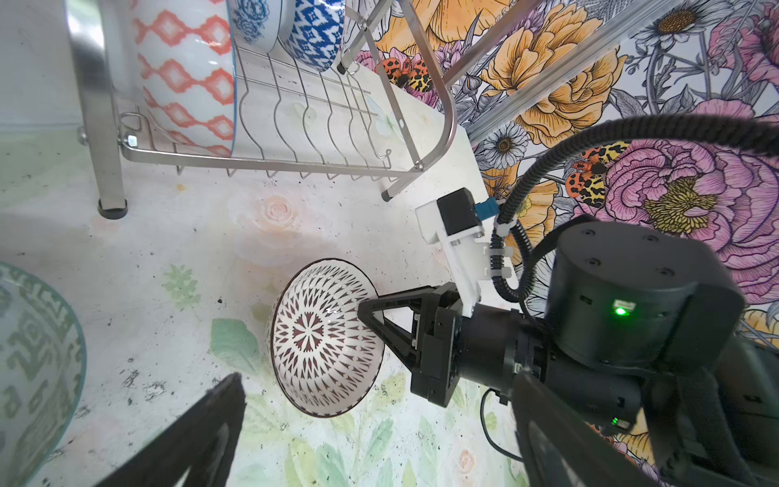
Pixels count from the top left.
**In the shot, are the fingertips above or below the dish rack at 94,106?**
below

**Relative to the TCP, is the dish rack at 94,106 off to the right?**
no

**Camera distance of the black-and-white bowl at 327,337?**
26.9 cm

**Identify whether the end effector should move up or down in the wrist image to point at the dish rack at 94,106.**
up

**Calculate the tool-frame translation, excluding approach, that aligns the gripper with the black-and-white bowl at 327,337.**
left by 4.9 cm, down by 11.7 cm

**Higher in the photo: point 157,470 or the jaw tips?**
the jaw tips

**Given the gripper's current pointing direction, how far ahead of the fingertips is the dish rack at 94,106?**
8.3 cm

